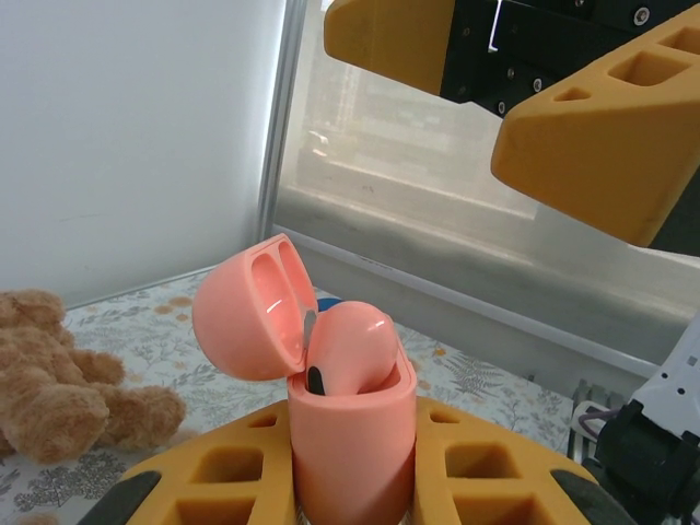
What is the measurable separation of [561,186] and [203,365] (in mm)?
584

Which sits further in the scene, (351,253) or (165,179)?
(351,253)

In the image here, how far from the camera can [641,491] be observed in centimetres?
40.4

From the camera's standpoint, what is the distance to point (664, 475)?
0.387 meters

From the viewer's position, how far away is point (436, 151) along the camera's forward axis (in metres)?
0.853

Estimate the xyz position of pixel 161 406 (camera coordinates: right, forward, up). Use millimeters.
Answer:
(-184, 428, -144)

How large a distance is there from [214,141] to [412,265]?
47.9 cm

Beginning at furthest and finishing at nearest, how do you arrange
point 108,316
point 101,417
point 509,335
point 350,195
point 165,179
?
1. point 350,195
2. point 509,335
3. point 165,179
4. point 108,316
5. point 101,417

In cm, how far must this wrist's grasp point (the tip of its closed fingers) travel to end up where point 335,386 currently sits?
3.2

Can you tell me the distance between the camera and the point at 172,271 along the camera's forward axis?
2.877ft

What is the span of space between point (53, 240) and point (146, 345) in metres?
0.226

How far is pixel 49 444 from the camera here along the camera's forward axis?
0.333m

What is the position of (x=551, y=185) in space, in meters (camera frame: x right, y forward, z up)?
(0.044, 0.091, 0.016)

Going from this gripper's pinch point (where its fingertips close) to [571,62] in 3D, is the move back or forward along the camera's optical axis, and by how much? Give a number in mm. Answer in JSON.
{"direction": "forward", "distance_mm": 62}

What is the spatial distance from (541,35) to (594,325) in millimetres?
744

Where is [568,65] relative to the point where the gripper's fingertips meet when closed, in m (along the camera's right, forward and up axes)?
(0.080, 0.064, 0.108)

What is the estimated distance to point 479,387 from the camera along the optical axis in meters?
0.679

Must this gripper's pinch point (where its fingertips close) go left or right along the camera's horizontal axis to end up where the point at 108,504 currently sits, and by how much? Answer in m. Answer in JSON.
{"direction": "left", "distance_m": 0.033}

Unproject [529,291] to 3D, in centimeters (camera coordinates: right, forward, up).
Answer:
(35.2, 81.9, -5.5)

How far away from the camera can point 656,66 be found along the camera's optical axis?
0.085 metres

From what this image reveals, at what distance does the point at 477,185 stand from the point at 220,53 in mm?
542

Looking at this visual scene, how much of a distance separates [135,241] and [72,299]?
0.458 feet

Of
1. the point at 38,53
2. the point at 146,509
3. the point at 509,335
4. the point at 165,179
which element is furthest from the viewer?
the point at 509,335

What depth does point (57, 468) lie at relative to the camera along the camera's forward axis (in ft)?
1.332

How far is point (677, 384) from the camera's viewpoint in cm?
39.7

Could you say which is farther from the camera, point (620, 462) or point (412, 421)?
point (620, 462)
